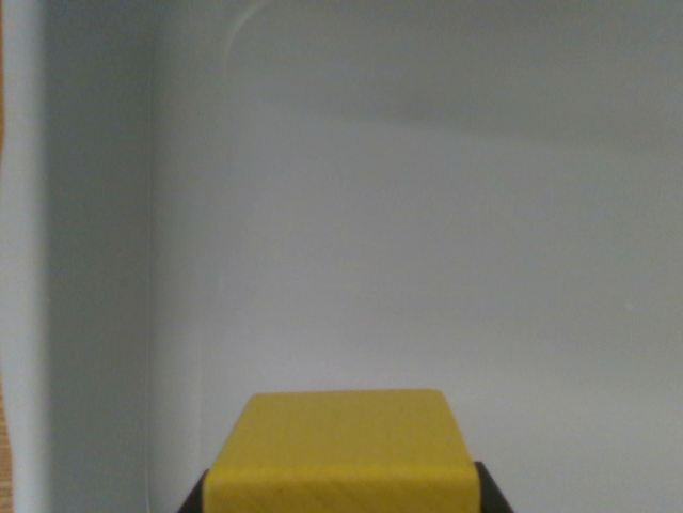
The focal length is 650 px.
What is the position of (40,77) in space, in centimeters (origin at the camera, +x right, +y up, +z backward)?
(-12.4, 7.5, -26.7)

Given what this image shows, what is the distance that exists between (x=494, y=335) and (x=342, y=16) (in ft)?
0.641

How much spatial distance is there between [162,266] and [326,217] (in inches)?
3.83

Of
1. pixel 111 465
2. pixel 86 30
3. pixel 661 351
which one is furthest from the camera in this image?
pixel 661 351

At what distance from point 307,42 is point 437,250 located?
0.135 m

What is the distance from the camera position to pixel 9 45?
0.259 m

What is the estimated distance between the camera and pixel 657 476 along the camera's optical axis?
378 millimetres

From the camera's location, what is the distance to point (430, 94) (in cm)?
35.8

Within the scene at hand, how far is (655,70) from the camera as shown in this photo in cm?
35.0

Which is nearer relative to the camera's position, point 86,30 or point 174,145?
point 86,30

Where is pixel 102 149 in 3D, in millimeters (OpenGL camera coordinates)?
(-117, 55, -316)

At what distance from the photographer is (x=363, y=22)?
355mm

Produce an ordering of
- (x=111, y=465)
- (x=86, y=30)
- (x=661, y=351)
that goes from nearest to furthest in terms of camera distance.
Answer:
(x=86, y=30) < (x=111, y=465) < (x=661, y=351)

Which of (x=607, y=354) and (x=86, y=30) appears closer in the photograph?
(x=86, y=30)

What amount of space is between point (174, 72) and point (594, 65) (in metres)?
0.227

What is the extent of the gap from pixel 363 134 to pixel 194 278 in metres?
0.127

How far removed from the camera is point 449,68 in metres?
0.355

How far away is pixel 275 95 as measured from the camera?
1.187 ft

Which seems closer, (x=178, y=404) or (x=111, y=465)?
(x=111, y=465)

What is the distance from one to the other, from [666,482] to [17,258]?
36.0 cm

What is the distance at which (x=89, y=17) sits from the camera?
297 mm

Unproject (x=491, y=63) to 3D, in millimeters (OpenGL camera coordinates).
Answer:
(78, 108, -354)

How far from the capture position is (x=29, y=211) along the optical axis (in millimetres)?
269
